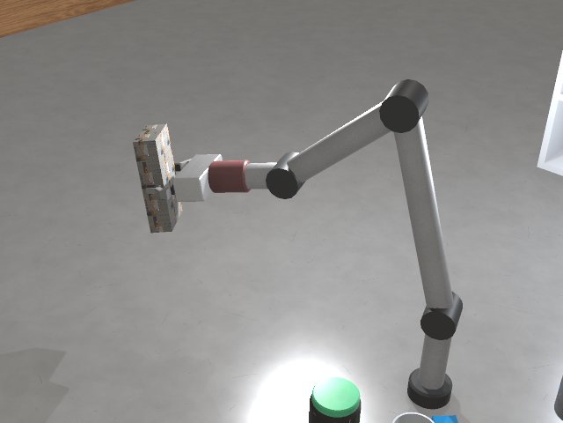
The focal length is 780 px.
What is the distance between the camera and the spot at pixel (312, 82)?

2.57 meters

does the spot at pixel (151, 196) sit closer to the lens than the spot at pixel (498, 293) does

yes

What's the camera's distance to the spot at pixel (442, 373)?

1.33 meters

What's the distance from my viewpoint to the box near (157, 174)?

1.32 meters

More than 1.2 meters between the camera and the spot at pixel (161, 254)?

yes

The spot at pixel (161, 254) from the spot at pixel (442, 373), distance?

0.70 meters

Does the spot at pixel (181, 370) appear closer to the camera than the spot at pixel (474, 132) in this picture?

yes

